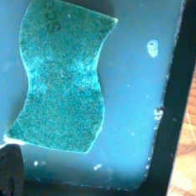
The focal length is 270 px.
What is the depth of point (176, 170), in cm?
26.7
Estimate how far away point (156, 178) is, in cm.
24.5
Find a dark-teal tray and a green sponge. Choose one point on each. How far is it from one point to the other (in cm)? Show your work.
Dark-teal tray: pixel (138, 97), depth ≈ 25.0 cm
Green sponge: pixel (61, 72), depth ≈ 22.7 cm
Gap across the image ≈ 7.0 cm
Depth gap = 25.0 - 22.7 = 2.3 cm
Straight-line distance = √(gap across the image² + depth gap²) = √(7.0² + 2.3²) = 7.4 cm
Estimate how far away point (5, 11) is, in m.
0.221
